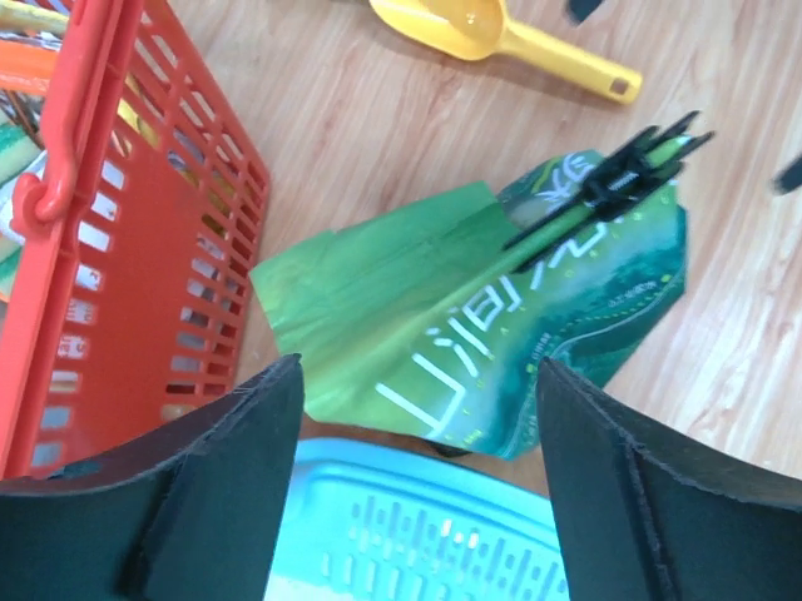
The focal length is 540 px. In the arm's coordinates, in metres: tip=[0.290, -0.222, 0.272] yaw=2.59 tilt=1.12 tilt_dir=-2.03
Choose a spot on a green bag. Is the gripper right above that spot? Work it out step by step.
Green bag: pixel (422, 331)
Where the gripper would land: (455, 390)
Error right in the image ~ -0.011 m
Error up in the image ~ 0.021 m
Image right, in the arm's axes = (cos(yaw), sin(yaw)) = (cos(2.59), sin(2.59)) = (-0.852, 0.524)
Image up, in the arm's axes = (-sin(yaw), cos(yaw)) = (-0.524, -0.852)
Move = error right * image right + error up * image up = -0.011 * (-0.852, 0.524) + 0.021 * (-0.524, -0.852) = (-0.002, -0.024) m
Target = tip + move = (0.290, -0.222) + (-0.002, -0.024) = (0.288, -0.246) m
Distance to move = sqrt((-0.002)**2 + (-0.024)**2) = 0.024 m
Lined up (within 0.02 m)? 0.024 >= 0.02, so no
